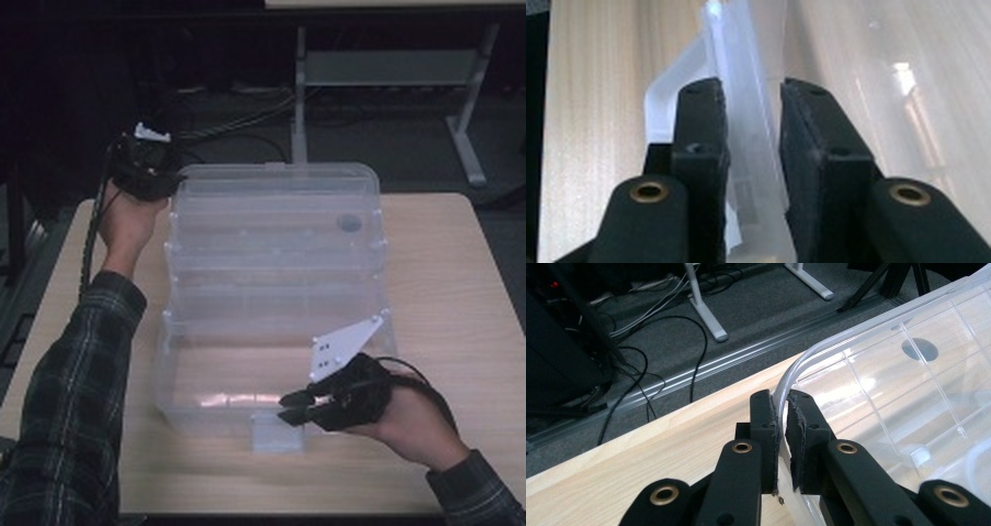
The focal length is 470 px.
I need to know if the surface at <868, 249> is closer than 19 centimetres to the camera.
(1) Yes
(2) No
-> (1)
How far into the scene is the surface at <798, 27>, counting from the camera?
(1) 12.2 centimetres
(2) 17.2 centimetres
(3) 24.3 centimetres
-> (3)
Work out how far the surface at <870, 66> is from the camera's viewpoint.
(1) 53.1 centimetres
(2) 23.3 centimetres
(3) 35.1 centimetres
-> (2)
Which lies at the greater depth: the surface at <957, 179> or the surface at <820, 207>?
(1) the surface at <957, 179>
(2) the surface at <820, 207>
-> (1)
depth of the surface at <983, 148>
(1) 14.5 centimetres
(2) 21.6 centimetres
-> (2)
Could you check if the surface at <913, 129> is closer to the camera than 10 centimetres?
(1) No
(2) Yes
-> (1)
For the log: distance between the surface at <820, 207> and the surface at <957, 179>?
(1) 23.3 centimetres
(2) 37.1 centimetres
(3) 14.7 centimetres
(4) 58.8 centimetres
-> (3)
